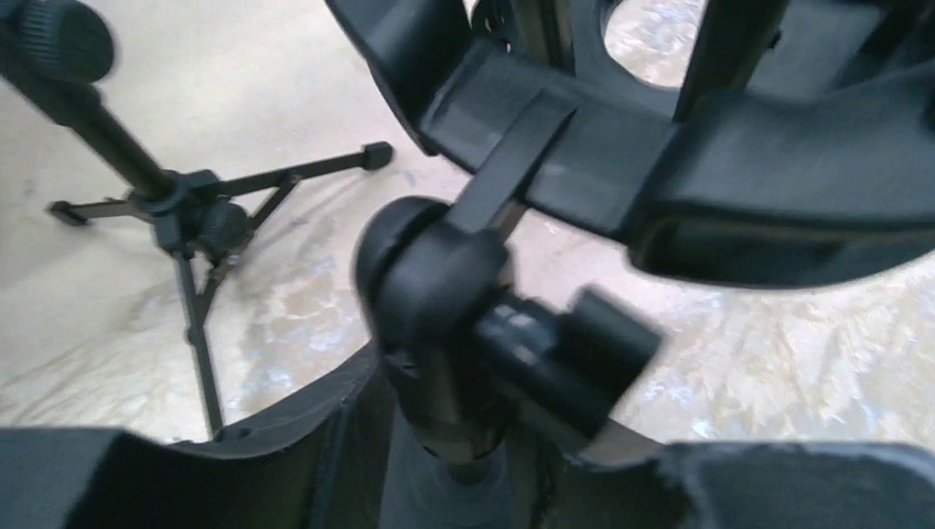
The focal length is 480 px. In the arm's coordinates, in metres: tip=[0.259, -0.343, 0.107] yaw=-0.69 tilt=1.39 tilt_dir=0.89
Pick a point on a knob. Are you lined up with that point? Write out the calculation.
Knob: pixel (66, 33)
Where the gripper would land if lowered vertically: (449, 346)
Offset right in the image ≈ -0.103 m
Offset up in the image ≈ 0.067 m
Image right, in the arm's axes = (cos(yaw), sin(yaw)) = (cos(-0.69), sin(-0.69)) = (0.771, -0.637)
Image up, in the arm's axes = (-sin(yaw), cos(yaw)) = (0.637, 0.771)
Move = offset right × image right + offset up × image up = -0.103 × (0.771, -0.637) + 0.067 × (0.637, 0.771) = (-0.037, 0.117) m
Target = tip + move = (0.259, -0.343) + (-0.037, 0.117) = (0.222, -0.226) m
Distance to move = √((-0.037)² + 0.117²) = 0.123 m
Lined up (within 0.02 m)? 0.123 ≥ 0.02, so no
